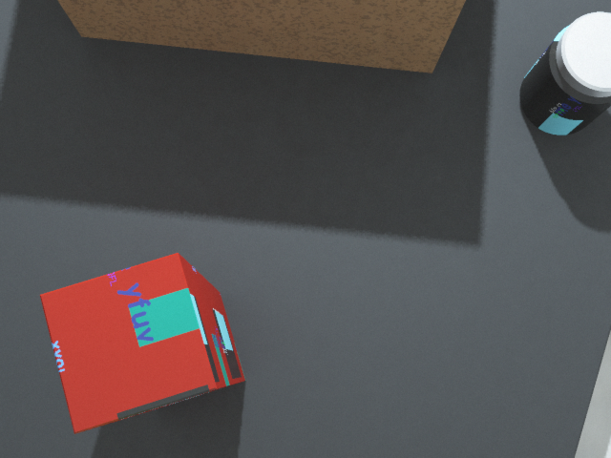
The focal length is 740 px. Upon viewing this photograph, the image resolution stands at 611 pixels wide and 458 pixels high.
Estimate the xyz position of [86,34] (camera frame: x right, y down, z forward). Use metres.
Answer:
(-0.185, -0.164, 0.622)

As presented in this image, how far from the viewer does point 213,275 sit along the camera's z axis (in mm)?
590

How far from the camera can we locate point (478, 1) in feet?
2.09

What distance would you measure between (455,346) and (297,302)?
0.13 metres

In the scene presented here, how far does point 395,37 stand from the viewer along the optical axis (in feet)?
1.86

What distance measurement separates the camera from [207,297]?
46.9 cm

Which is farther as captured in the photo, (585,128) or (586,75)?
(585,128)

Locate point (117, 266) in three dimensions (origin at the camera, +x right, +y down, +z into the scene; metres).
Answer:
(-0.151, 0.030, 0.591)

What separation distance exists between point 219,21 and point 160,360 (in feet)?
0.99

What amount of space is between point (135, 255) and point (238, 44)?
0.19m

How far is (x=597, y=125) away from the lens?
0.62 metres

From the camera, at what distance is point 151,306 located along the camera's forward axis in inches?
14.77

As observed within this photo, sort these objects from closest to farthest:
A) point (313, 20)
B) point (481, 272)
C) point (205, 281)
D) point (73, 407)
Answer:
point (73, 407), point (205, 281), point (313, 20), point (481, 272)

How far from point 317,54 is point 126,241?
22.0 centimetres

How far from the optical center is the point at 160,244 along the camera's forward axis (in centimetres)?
59.5

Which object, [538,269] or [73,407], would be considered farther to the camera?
[538,269]

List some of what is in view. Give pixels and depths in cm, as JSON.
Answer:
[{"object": "box", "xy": [139, 341], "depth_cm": 37.2}]

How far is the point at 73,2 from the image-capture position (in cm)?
56.5
